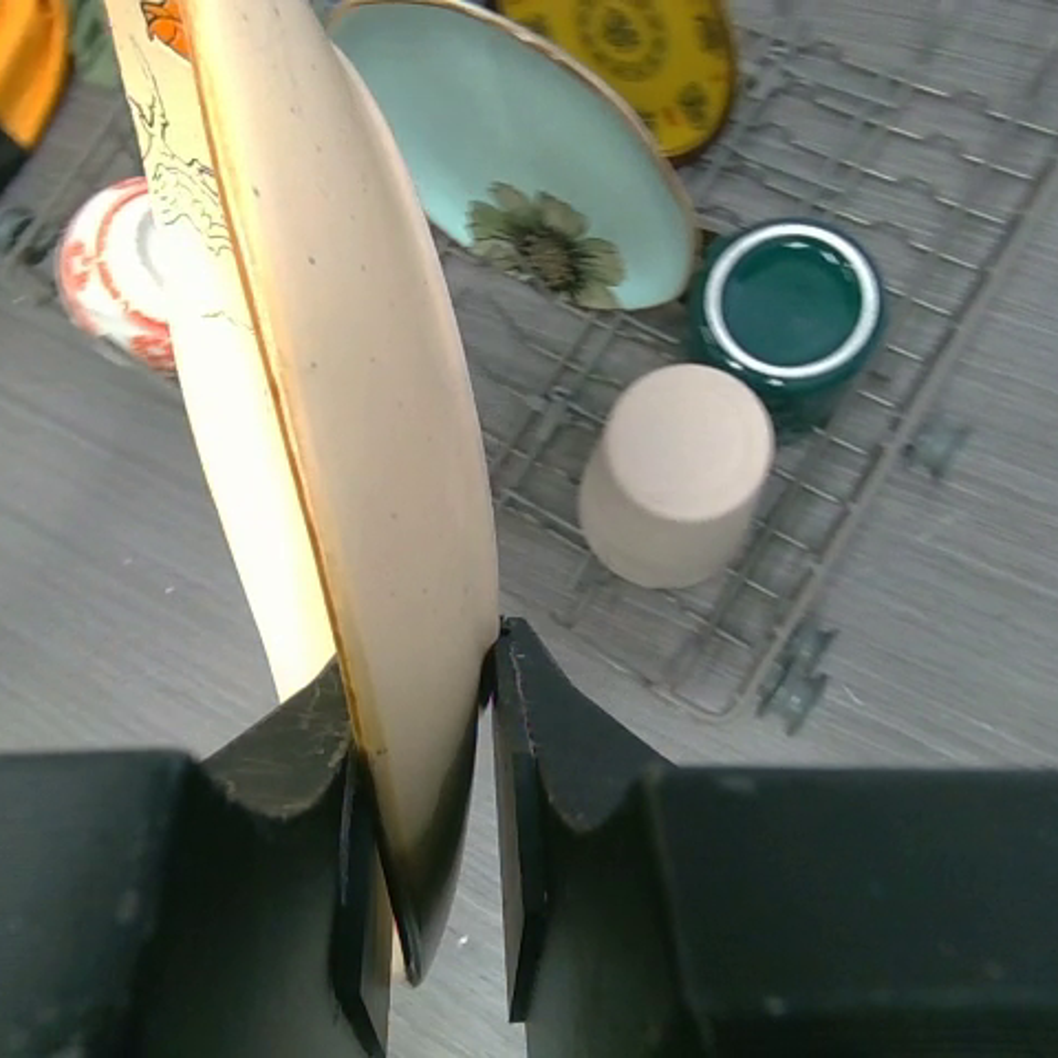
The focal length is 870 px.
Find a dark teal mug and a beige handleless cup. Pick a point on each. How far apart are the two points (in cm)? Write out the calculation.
Dark teal mug: at (785, 307), depth ≈ 37.1 cm
Beige handleless cup: at (682, 457), depth ≈ 31.9 cm
Offset across the image ≈ 9.0 cm
Depth offset = 37.1 - 31.9 = 5.2 cm
Distance = √(offset across the image² + depth offset²) = √(9.0² + 5.2²) = 10.4 cm
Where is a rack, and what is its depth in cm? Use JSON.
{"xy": [929, 137], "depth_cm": 46.4}
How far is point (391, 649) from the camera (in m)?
0.09
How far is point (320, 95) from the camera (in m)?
0.09
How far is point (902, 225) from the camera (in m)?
0.46
